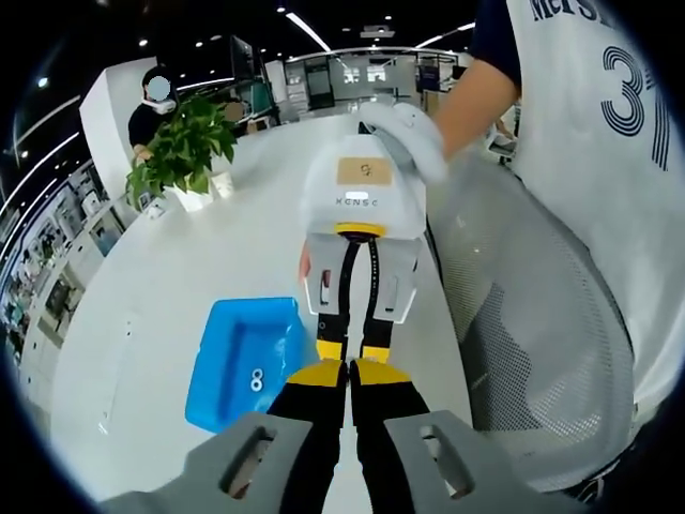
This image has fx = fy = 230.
Please verify whether the lens is less than 20 inches from the spot at [287, 140]. Yes or no? -> No
Please verify whether the lens is less than 20 inches from the spot at [425, 319]. Yes or no? -> Yes
Please verify whether the lens is less than 91 inches from the spot at [393, 88]. Yes or no? -> No
Please verify whether the lens is less than 3 inches from the spot at [343, 444]. Yes or no? -> No
Please verify whether the lens is less than 30 inches from the spot at [186, 331]. Yes or no? -> Yes
Please verify whether the lens is less than 300 inches from the spot at [347, 101]. Yes or no? -> Yes
